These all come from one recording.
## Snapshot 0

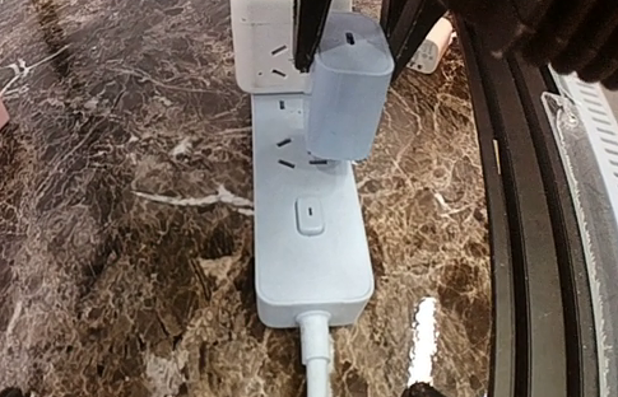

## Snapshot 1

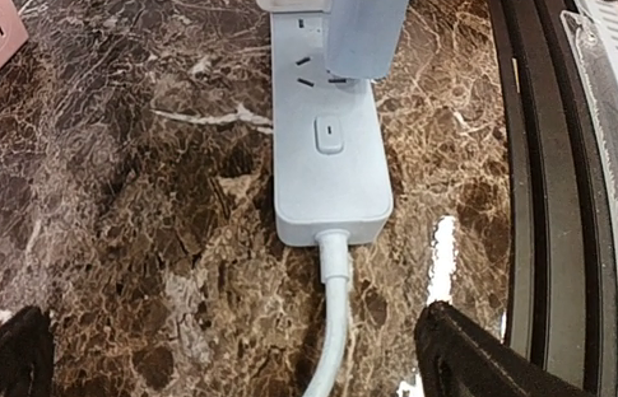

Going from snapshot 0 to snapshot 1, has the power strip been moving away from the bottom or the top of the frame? the bottom
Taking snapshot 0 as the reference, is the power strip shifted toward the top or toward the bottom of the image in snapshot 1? toward the top
